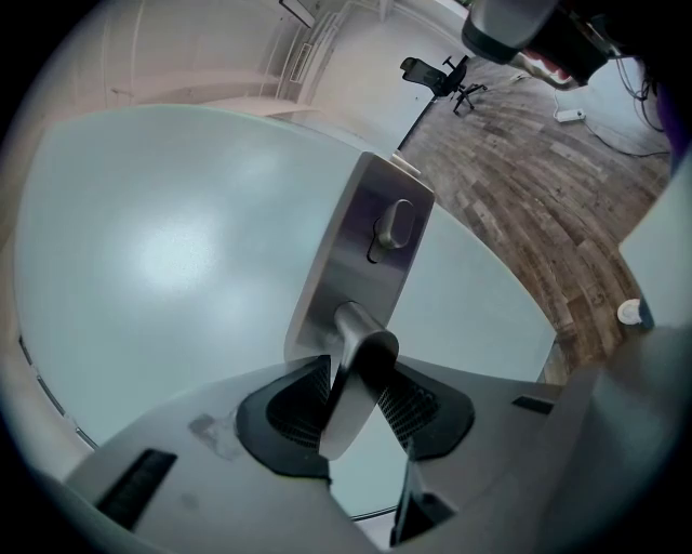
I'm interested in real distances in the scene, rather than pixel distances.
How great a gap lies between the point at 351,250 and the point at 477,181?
1764 millimetres

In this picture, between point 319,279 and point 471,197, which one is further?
point 471,197

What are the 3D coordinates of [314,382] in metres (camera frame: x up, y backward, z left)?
(-0.055, -0.074, 0.018)

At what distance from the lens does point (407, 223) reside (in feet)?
0.340

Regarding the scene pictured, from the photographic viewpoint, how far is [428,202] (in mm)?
118

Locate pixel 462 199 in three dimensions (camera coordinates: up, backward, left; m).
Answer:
(0.717, -1.270, -1.065)

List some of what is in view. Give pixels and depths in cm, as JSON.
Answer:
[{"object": "lever handle", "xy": [362, 353], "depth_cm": 7.5}]

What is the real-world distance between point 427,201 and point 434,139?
3273mm

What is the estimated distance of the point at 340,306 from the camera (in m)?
0.113

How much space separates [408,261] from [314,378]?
10.1cm

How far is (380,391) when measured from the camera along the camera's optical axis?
0.080 m

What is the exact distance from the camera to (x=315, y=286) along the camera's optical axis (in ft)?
0.365

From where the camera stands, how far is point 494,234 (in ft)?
2.938

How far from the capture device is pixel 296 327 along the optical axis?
0.110 m

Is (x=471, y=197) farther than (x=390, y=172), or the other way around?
(x=471, y=197)

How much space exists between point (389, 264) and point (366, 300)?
0.103ft

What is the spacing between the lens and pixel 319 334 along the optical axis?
0.361 ft

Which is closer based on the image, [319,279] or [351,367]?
[351,367]
